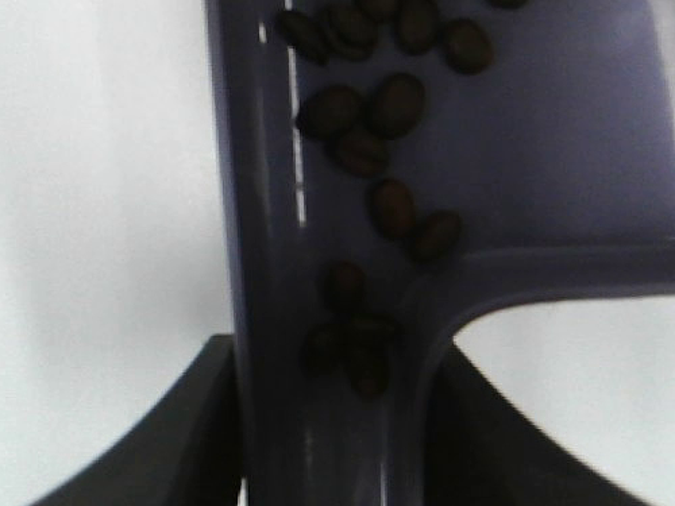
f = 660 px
### Pixel [211, 242] is how far from the camera?
A) 6.4 inches
B) 3.6 inches
A

### What's the camera depth reading for pixel [502, 333]?
A) 6.8 inches
B) 3.7 inches
A

### Distance between pixel [211, 242] and pixel [230, 440] please
A) 2.6 inches
B) 5.4 inches
A

### From where this photo was taken, how far away is pixel [525, 151]?
A) 4.7 inches
B) 2.2 inches
A

### pixel [3, 84] further from lens than pixel [313, 176]
A) No
B) Yes
B

### Estimate the camera's range to pixel [293, 273].
A) 4.7 inches
B) 2.1 inches
C) 3.1 inches
D) 7.1 inches
A

### Report the depth value at pixel [230, 440].
A) 4.2 inches
B) 9.3 inches
C) 6.2 inches
A

### Estimate the real-world distance between pixel [3, 84] and pixel [293, 273].
A) 2.2 inches
B) 1.4 inches
C) 5.4 inches
D) 3.5 inches
D

